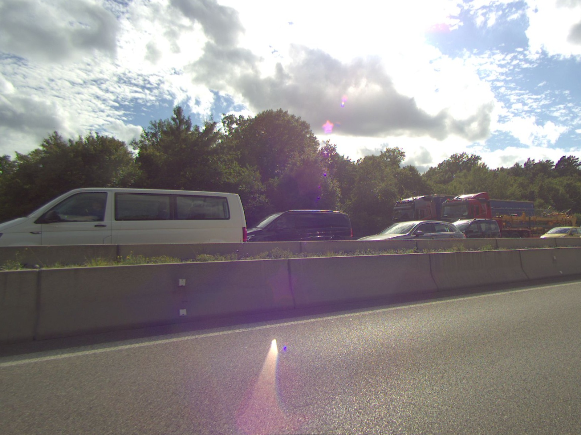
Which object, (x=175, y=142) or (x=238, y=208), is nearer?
(x=238, y=208)

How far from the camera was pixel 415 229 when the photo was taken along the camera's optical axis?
36.2 feet

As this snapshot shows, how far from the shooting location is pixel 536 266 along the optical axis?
9.70 meters

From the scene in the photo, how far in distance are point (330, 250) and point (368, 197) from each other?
3930 cm

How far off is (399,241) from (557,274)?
4.84 meters

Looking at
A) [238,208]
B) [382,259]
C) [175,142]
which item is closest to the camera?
[382,259]

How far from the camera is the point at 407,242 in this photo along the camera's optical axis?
364 inches

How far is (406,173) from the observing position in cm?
6245

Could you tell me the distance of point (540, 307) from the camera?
5909 millimetres

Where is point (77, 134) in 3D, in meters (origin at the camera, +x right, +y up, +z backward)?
(-17.16, 6.46, -30.05)

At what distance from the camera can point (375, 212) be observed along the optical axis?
1853 inches

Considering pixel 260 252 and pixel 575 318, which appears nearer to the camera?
pixel 575 318

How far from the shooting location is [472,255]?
28.2 ft

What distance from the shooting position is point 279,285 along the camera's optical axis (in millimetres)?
6101

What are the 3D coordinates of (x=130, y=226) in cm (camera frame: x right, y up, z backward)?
(-325, -18, -748)

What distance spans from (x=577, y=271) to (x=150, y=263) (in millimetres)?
11932

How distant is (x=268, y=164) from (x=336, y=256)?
4831 centimetres

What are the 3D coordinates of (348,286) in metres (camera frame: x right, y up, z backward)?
(1.10, -1.25, -6.67)

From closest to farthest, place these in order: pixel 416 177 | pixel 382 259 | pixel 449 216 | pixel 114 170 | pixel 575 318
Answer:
1. pixel 575 318
2. pixel 382 259
3. pixel 449 216
4. pixel 114 170
5. pixel 416 177

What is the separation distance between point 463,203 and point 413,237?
19.3 meters

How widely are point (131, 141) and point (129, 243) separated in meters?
71.1

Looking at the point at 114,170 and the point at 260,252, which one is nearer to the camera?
the point at 260,252

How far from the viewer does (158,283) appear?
525cm
